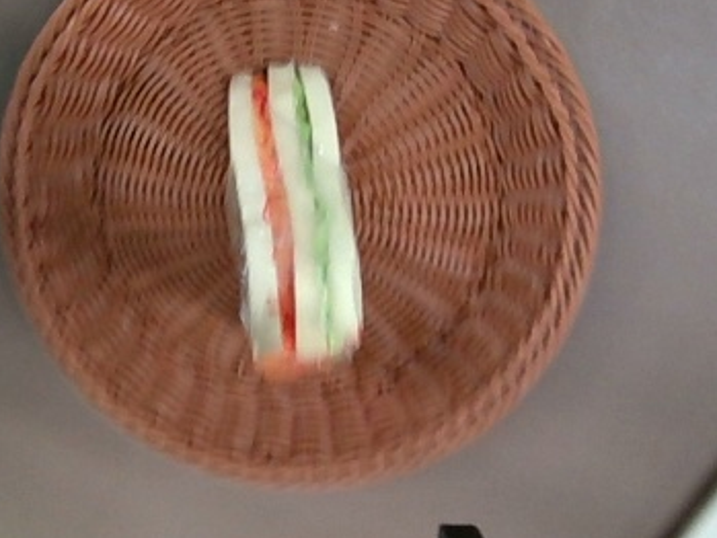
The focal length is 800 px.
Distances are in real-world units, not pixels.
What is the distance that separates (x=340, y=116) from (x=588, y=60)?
12.9 cm

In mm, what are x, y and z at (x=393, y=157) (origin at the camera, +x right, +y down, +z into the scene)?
(17, -57, 410)

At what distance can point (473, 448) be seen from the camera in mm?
482

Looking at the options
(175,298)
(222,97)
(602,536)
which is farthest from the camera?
(602,536)

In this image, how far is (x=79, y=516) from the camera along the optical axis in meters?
0.499

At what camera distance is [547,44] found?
0.363 metres

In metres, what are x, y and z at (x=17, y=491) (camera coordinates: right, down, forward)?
(-0.222, 0.146, 0.495)

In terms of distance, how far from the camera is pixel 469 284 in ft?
1.429

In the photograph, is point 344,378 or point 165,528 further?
point 165,528

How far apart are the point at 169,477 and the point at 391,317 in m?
0.179

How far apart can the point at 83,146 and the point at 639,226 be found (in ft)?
0.986

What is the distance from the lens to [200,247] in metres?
0.429

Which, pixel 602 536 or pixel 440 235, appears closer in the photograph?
pixel 440 235

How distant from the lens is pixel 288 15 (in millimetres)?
401

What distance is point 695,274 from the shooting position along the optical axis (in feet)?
1.479

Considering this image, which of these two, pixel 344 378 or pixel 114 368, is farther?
pixel 344 378

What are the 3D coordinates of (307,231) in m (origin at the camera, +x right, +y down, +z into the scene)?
(-0.023, -0.016, 0.346)

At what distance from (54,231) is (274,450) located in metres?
0.167

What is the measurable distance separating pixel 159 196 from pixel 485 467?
250 mm

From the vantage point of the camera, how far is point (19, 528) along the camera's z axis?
50.3 cm

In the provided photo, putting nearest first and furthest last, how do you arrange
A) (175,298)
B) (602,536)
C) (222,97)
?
(222,97)
(175,298)
(602,536)

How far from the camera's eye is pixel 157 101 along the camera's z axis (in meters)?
0.413

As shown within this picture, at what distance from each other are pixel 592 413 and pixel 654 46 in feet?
0.667
